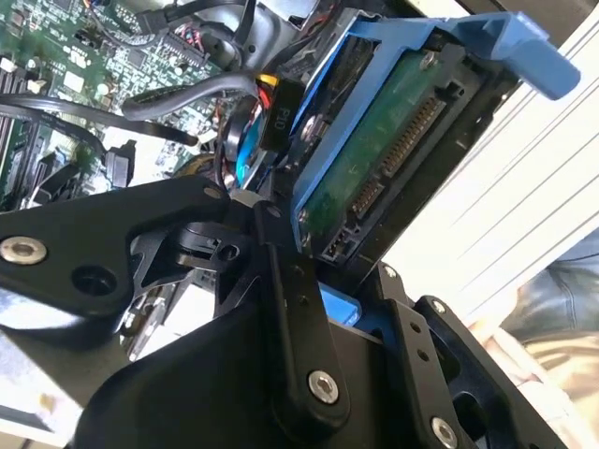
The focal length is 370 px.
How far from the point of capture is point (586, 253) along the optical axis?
583 millimetres

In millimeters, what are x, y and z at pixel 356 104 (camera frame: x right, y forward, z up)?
(19, 124, 40)

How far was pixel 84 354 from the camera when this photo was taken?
0.204ft

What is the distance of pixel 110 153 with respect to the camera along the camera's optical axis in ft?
0.465

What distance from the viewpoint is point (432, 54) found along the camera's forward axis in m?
0.095

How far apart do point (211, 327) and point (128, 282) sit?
1.8 centimetres

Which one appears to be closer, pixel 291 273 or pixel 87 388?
pixel 87 388

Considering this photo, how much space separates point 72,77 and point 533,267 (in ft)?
1.663

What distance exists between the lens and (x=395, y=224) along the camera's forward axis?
0.103m

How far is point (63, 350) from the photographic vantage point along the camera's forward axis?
61 millimetres

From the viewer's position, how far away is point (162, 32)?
0.907 ft

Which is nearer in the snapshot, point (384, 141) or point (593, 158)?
point (384, 141)

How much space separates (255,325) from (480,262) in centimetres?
40.9

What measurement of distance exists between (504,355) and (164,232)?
69.5 centimetres

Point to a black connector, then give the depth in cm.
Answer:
(282, 116), 11.0 cm

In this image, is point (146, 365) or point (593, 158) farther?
point (593, 158)

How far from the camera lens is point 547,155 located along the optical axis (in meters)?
0.354

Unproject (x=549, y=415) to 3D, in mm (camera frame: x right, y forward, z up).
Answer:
(389, 567, -297)
